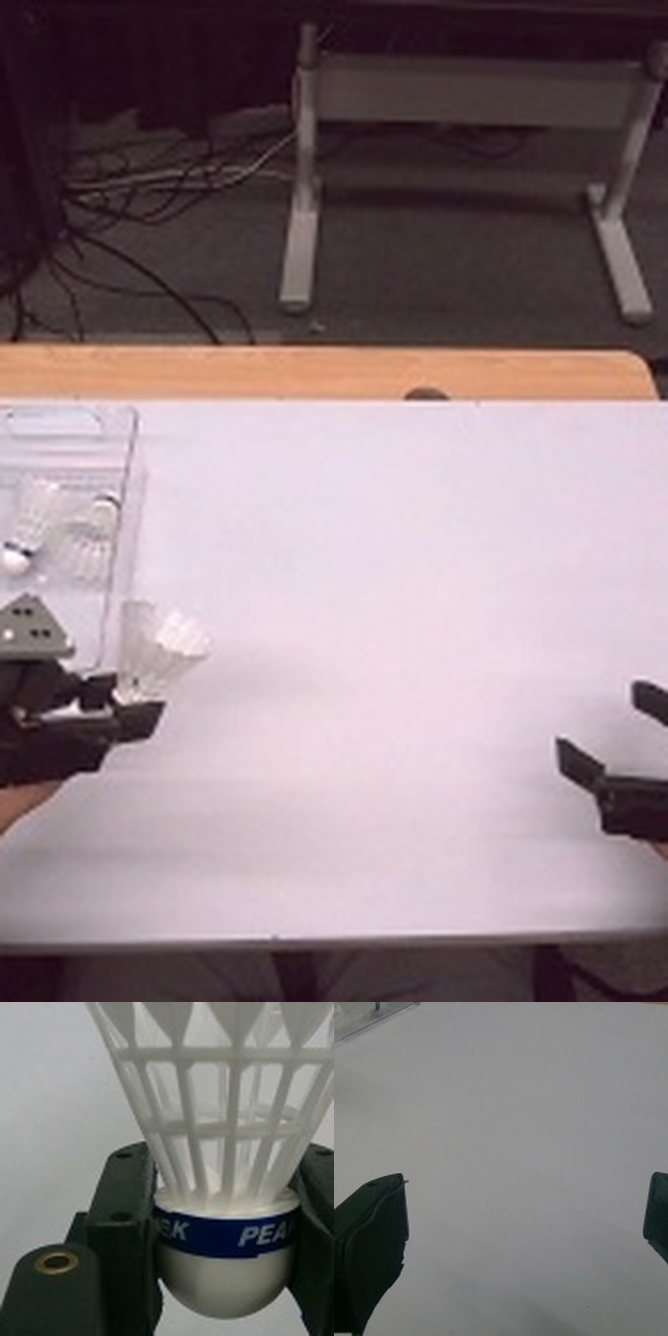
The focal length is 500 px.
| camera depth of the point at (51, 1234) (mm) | 201 |
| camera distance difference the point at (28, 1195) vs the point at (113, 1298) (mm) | 127 |
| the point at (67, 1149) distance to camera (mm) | 224 |
